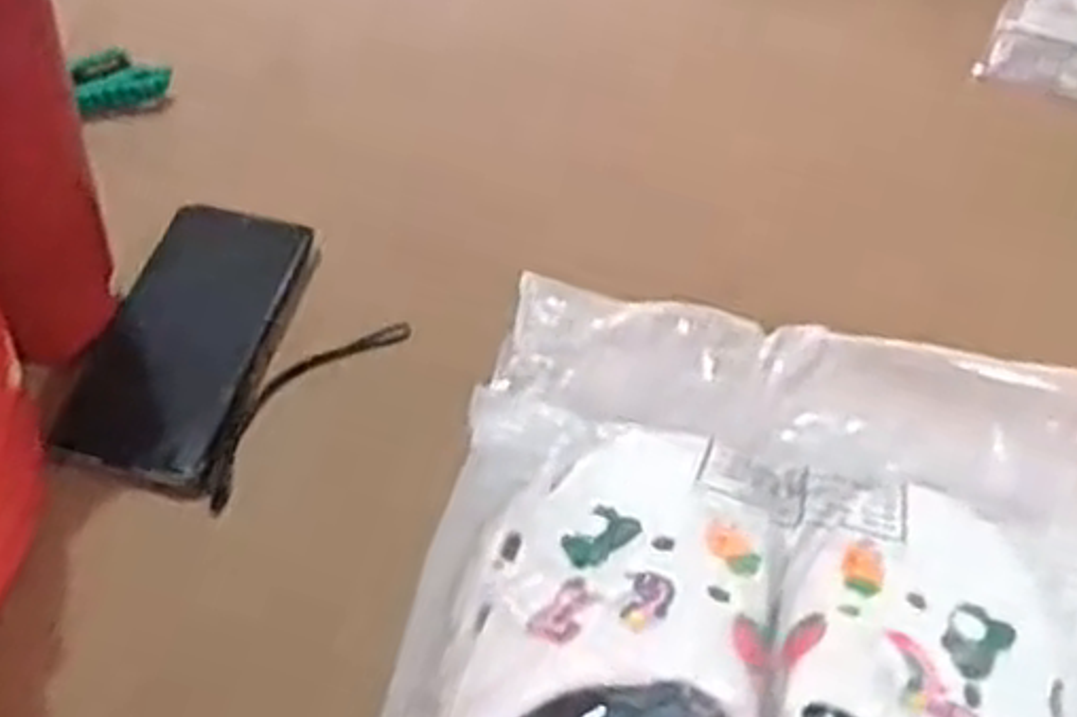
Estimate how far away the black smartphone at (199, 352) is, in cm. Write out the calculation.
Edge pixels: (242, 213), (120, 481)
True span parallel to the image plane: about 14.0 cm
Span in the image = sqrt((242 - 120)^2 + (481 - 213)^2) = 294 px
Focal length: about 1440 px
Depth = focal length * true span / span in the image = 1440 * 14.0 / 294 = 68.6 cm
